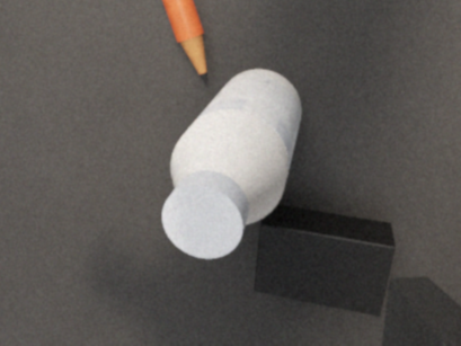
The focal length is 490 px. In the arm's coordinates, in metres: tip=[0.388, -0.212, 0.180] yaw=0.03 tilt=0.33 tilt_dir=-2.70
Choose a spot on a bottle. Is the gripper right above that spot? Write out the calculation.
Bottle: pixel (232, 163)
Going straight down, the gripper lands at: (249, 152)
Gap right in the image ≈ -0.005 m
Gap up in the image ≈ -0.002 m
Image right, in the arm's axes = (cos(yaw), sin(yaw)) = (cos(0.03), sin(0.03)) = (1.000, 0.030)
Image up, in the arm's axes = (-sin(yaw), cos(yaw)) = (-0.030, 1.000)
Move = gap right · image right + gap up · image up = -0.005 · (1.000, 0.030) + (-0.002) · (-0.030, 1.000) = (-0.005, -0.002) m
New position = tip + move = (0.388, -0.212) + (-0.005, -0.002) = (0.383, -0.214) m
Length of the move = √((-0.005)² + (-0.002)²) = 0.005 m
Lined up (within 0.02 m)? 0.005 < 0.02, so yes
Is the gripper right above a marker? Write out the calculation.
Marker: pixel (177, 0)
Going straight down, the gripper lands at: (249, 152)
Gap right in the image ≈ -0.060 m
Gap up in the image ≈ 0.048 m
Image right, in the arm's axes = (cos(yaw), sin(yaw)) = (cos(0.03), sin(0.03)) = (1.000, 0.030)
Image up, in the arm's axes = (-sin(yaw), cos(yaw)) = (-0.030, 1.000)
Move = gap right · image right + gap up · image up = -0.060 · (1.000, 0.030) + 0.048 · (-0.030, 1.000) = (-0.061, 0.046) m
New position = tip + move = (0.388, -0.212) + (-0.061, 0.046) = (0.327, -0.166) m
Length of the move = √((-0.061)² + 0.046²) = 0.076 m
Lined up (within 0.02 m)? 0.076 ≥ 0.02, so no
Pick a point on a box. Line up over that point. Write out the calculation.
Box: pixel (325, 258)
Going straight down, the gripper lands at: (249, 152)
Gap right in the image ≈ 0.037 m
Gap up in the image ≈ -0.096 m
Image right, in the arm's axes = (cos(yaw), sin(yaw)) = (cos(0.03), sin(0.03)) = (1.000, 0.030)
Image up, in the arm's axes = (-sin(yaw), cos(yaw)) = (-0.030, 1.000)
Move = gap right · image right + gap up · image up = 0.037 · (1.000, 0.030) + (-0.096) · (-0.030, 1.000) = (0.040, -0.095) m
New position = tip + move = (0.388, -0.212) + (0.040, -0.095) = (0.428, -0.307) m
Length of the move = √(0.040² + (-0.095)²) = 0.103 m
Lined up before the move (within 0.02 m)? 0.103 ≥ 0.02, so no
